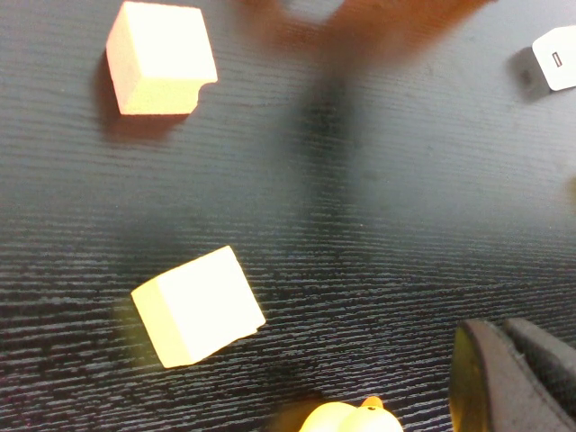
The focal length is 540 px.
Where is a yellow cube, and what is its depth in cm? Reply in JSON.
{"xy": [198, 305], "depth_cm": 21.8}
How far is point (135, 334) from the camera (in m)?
0.236
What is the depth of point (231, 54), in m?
0.310
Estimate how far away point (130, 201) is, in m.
0.253
